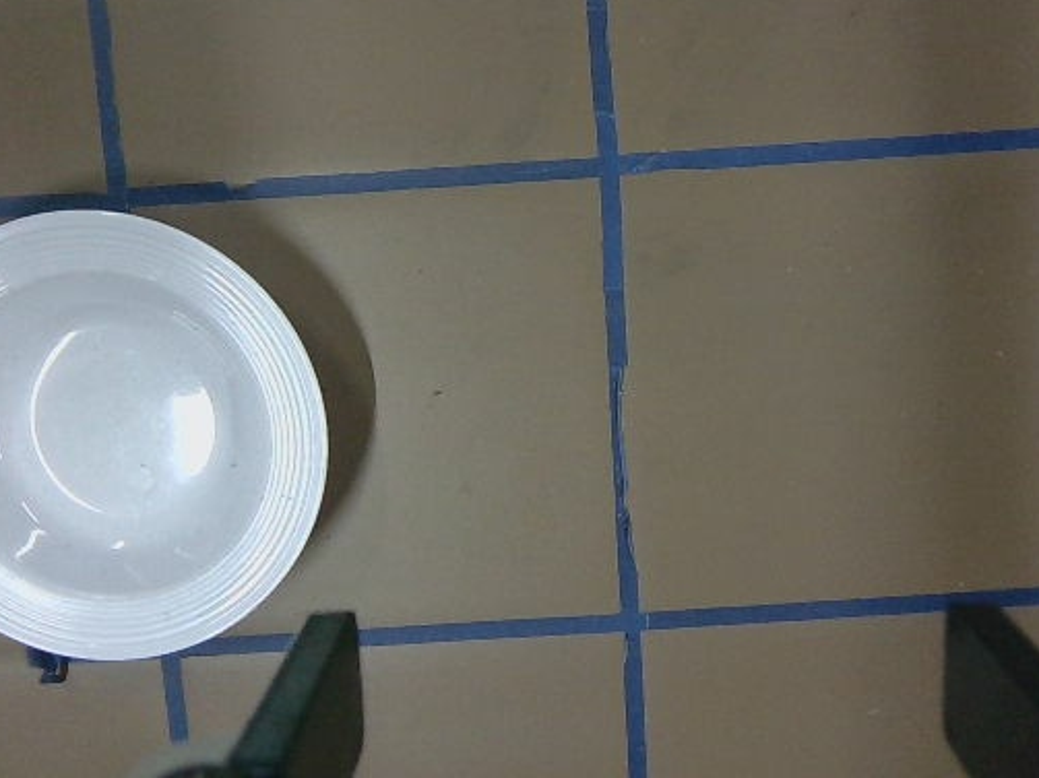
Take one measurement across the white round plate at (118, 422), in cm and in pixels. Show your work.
Actual span ≈ 22.2 cm
Edges: (117, 215), (117, 657)
Apparent span = 657 − 215 = 442 px
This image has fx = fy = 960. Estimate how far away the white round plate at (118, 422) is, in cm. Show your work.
Depth = focal length × actual span ÷ apparent span = 960 × 22.2 ÷ 442 = 48.2 cm
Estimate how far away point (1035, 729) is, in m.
0.12
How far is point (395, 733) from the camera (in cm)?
52.1
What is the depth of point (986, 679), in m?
0.13
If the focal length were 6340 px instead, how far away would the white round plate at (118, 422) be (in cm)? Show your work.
Depth = focal length × actual span ÷ apparent span = 6340 × 22.2 ÷ 442 = 318.4 cm
